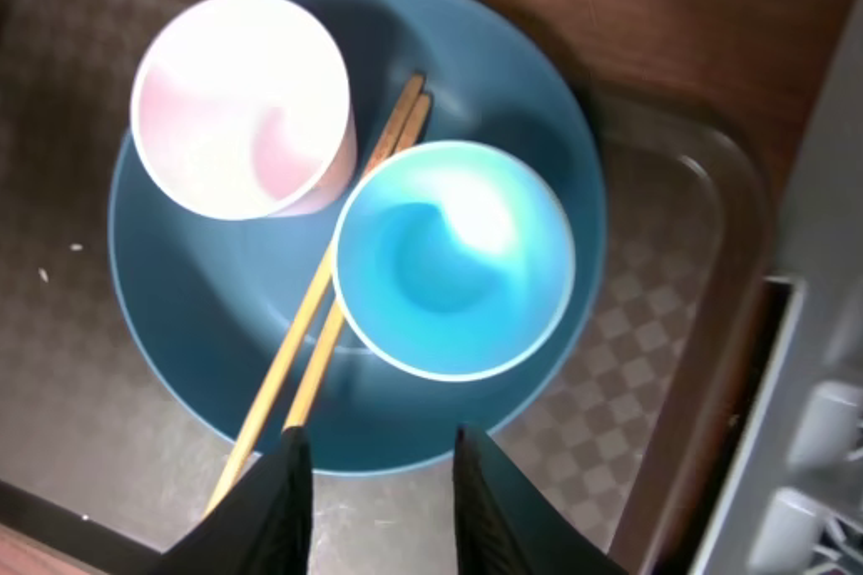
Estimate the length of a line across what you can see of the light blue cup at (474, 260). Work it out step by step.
Actual size ~ 7.6 cm
Endpoints: (335, 260), (574, 260)
Size in the image = 574 - 335 = 239 px
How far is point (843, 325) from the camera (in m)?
0.187
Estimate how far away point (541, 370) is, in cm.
20.9
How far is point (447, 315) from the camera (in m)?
0.253
